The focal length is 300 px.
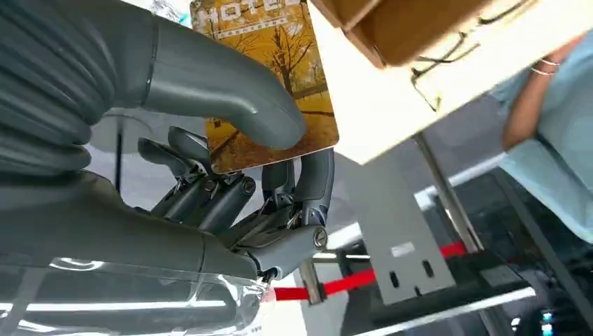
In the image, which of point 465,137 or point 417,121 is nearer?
point 417,121

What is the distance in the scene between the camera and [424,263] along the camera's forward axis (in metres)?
0.891

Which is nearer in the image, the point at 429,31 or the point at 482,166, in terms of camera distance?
the point at 429,31

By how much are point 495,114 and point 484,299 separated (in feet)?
6.183

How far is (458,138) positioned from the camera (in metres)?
2.397

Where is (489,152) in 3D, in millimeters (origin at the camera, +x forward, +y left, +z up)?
(2803, -1795, 161)

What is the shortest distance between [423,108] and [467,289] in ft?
1.981

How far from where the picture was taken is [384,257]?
954mm

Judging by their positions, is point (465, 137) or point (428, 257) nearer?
point (428, 257)

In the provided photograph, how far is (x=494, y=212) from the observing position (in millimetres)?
3179

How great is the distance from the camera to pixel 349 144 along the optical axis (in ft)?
1.649

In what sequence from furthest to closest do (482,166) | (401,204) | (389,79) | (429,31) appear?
(482,166) → (401,204) → (389,79) → (429,31)

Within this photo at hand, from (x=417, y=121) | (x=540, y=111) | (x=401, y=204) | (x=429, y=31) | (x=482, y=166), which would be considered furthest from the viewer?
(x=482, y=166)

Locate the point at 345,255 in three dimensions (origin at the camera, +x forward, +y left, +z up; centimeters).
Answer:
(397.1, -64.3, -111.5)

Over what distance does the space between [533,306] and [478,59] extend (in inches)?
138.51

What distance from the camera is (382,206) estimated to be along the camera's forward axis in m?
1.031

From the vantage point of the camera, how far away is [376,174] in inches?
43.10

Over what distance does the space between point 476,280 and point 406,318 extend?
0.218 metres

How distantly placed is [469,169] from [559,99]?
105.26 inches

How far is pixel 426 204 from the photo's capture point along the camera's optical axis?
332.8cm

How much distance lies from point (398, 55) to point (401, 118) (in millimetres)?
331

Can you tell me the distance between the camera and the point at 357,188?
110.1cm

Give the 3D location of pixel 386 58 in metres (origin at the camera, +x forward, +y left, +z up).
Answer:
(0.166, -0.049, 0.062)
